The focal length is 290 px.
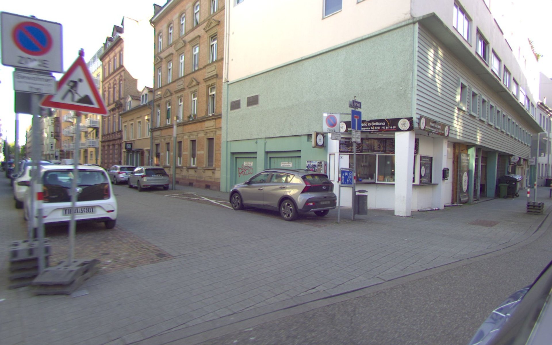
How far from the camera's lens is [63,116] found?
56.7 m

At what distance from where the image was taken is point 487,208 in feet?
39.9

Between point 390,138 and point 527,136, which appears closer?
point 390,138

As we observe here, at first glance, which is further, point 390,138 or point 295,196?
point 390,138

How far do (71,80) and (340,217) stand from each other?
7561 millimetres

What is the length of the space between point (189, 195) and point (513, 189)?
68.5ft

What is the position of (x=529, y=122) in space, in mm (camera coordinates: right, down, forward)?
(23780, -4155, 26411)

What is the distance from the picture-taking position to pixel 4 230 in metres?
6.34

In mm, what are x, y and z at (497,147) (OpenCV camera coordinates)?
(14027, -1302, 17774)

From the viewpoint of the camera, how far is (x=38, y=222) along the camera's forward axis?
18.6 feet

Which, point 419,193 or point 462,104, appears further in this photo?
point 462,104

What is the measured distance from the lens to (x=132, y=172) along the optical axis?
18.5m

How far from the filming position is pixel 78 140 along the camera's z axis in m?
45.8

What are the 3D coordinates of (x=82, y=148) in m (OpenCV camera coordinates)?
(-32.08, -3.39, 48.35)

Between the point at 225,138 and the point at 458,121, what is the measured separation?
1191 cm

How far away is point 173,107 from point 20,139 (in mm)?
11206

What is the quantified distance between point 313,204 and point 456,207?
8148mm

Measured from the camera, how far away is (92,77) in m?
3.79

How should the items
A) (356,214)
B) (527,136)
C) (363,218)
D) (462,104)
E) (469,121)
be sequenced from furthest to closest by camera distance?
1. (527,136)
2. (469,121)
3. (462,104)
4. (356,214)
5. (363,218)

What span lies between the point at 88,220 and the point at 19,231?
1.66 meters

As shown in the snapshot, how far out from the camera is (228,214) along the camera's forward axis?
9193mm

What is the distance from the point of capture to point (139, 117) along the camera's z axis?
94.7 feet

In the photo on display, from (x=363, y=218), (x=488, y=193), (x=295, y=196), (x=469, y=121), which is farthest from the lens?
(x=488, y=193)
